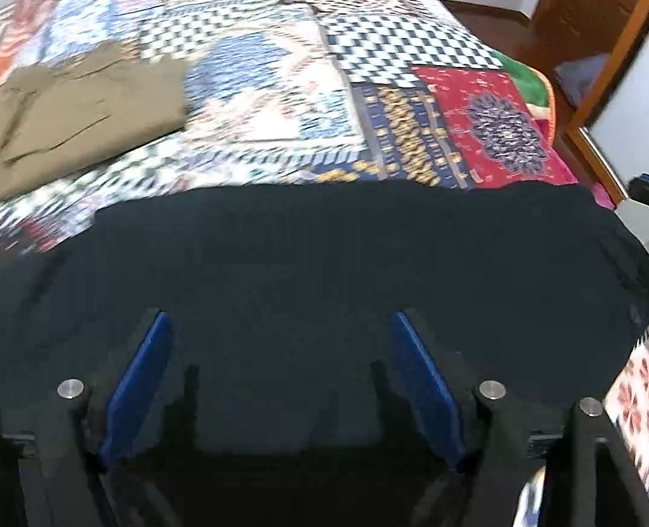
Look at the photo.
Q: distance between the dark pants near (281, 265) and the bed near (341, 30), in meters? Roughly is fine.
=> Somewhere around 0.32 m.
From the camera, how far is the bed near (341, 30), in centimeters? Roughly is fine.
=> Close to 37 cm.
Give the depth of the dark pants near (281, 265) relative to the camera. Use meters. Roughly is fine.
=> Roughly 0.20 m from the viewpoint.
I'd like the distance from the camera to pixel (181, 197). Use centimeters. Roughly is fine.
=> Close to 22 cm.
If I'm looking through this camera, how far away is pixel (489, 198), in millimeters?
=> 272 mm or so.
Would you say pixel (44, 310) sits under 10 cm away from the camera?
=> No
